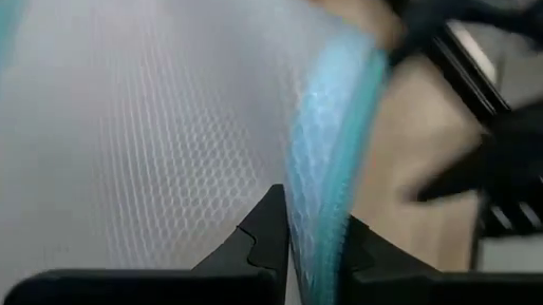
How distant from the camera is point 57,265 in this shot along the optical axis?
169 mm

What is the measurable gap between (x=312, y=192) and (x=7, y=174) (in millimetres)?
166

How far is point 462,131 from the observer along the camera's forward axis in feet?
1.591

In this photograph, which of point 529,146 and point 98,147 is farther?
point 98,147

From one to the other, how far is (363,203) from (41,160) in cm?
25.8

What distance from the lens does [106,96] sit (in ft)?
0.674

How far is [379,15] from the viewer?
453 millimetres

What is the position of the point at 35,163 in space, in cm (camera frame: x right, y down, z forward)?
(-12.6, 0.6, 17.7)

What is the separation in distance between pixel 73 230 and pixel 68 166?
3.5 cm

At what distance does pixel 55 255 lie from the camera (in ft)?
0.558

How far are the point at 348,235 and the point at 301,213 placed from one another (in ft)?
0.059

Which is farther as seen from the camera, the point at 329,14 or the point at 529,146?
the point at 329,14

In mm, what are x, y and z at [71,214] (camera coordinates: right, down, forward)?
(-107, 33, 179)

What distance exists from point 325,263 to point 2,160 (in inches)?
7.07

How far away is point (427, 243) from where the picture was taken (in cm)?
36.0

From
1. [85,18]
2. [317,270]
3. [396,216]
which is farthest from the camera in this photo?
[396,216]

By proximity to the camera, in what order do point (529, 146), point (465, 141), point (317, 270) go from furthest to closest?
1. point (465, 141)
2. point (529, 146)
3. point (317, 270)

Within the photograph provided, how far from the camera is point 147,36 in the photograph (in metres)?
0.232

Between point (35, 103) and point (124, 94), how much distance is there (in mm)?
48

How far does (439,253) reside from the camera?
36.8 cm

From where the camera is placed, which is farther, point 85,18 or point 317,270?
point 85,18

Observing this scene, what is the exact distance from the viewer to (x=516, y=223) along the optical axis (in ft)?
1.938

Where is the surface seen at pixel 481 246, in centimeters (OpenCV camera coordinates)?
(25.2, 11.3, 42.0)
